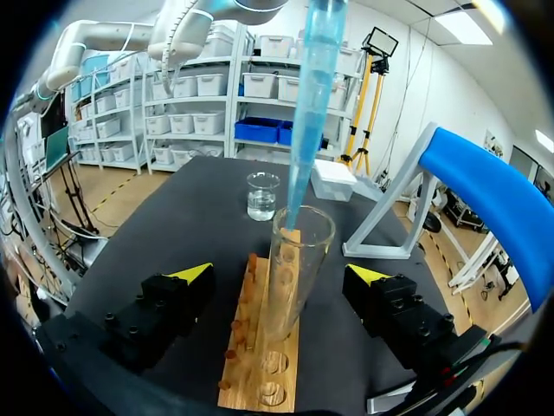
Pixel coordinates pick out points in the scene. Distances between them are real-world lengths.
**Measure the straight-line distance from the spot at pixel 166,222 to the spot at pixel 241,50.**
approximately 1.70 meters

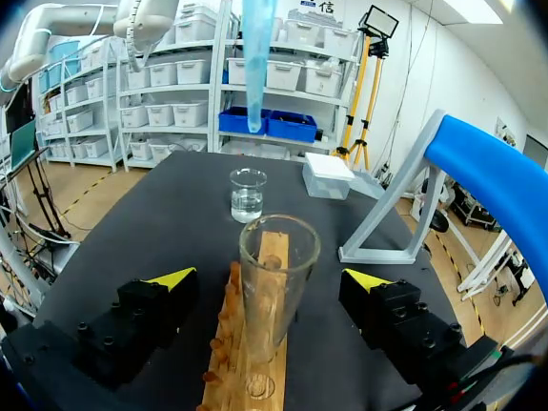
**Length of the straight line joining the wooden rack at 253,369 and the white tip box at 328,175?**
approximately 0.40 meters

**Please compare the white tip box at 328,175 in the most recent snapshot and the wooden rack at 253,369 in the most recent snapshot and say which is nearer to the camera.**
the wooden rack

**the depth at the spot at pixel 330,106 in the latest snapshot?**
approximately 1.96 meters

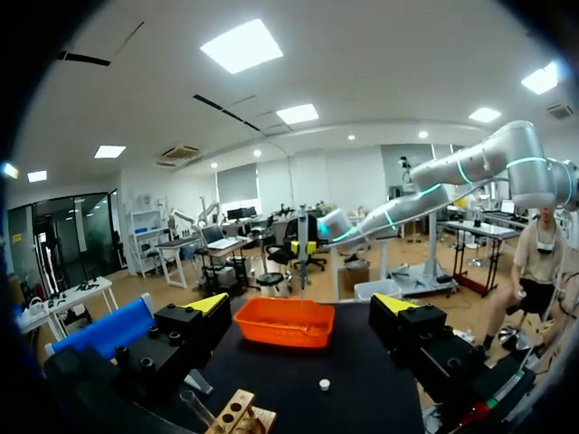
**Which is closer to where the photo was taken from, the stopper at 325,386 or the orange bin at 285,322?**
the stopper

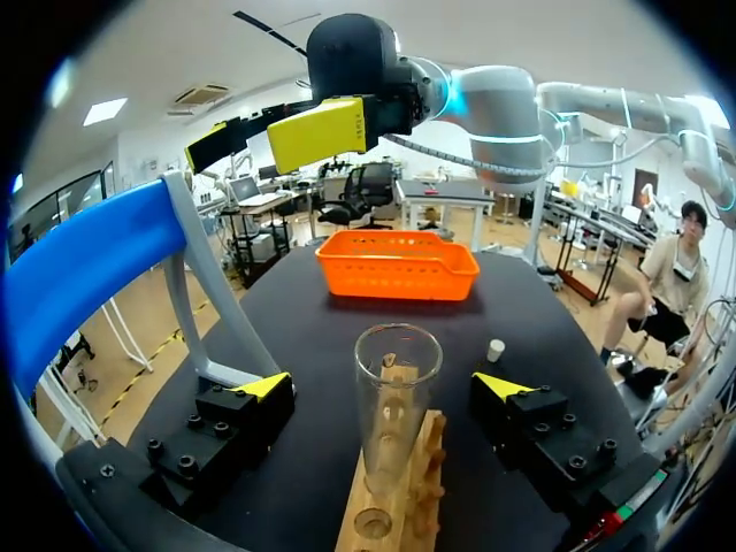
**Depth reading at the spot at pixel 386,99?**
approximately 0.10 meters

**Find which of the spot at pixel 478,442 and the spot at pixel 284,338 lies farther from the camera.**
the spot at pixel 284,338

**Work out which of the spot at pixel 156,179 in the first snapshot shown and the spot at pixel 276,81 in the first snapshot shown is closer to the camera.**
the spot at pixel 276,81 in the first snapshot shown

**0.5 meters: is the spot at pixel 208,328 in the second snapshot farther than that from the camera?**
nope

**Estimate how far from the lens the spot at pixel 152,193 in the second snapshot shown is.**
approximately 0.40 meters

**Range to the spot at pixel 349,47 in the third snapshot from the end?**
approximately 1.19 meters

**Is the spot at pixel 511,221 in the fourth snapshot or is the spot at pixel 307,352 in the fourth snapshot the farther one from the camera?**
the spot at pixel 511,221 in the fourth snapshot

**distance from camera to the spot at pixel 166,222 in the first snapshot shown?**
approximately 0.33 meters

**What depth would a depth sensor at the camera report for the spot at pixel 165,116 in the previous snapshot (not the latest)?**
approximately 1.83 meters

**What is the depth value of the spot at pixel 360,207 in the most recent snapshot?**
approximately 2.37 meters

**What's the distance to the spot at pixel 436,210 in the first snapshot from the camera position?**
approximately 1.59 meters

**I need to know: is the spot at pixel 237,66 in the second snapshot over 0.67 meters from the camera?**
yep

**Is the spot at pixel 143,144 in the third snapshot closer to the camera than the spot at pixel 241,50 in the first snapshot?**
nope

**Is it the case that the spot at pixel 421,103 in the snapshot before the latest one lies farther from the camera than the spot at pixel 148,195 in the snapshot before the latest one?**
nope

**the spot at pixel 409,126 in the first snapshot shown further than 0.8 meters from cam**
yep

